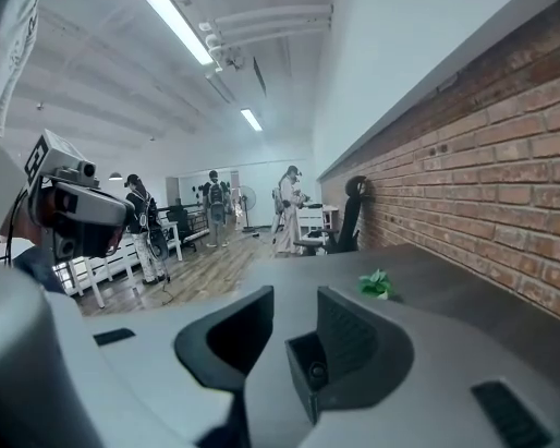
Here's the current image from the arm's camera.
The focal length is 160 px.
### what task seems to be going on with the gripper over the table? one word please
grasping

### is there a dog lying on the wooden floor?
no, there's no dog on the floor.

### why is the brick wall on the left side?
it's actually on the right

### Check: the small green plant @ column 376, row 285 nearer than 2 ft to camera? Yes or no?
Yes

### Tell which is farther away: pixel column 327, row 98 or pixel column 192, row 165.
Pixel column 192, row 165

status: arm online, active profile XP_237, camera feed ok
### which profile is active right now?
the active profile is XP_237.

### I need to know which is nearer the camera, pixel column 340, row 214 or pixel column 183, row 136.
Pixel column 340, row 214

### how far away is pixel column 192, row 165 from the small green plant @ column 376, row 285
A rough figure will do.
18 ft

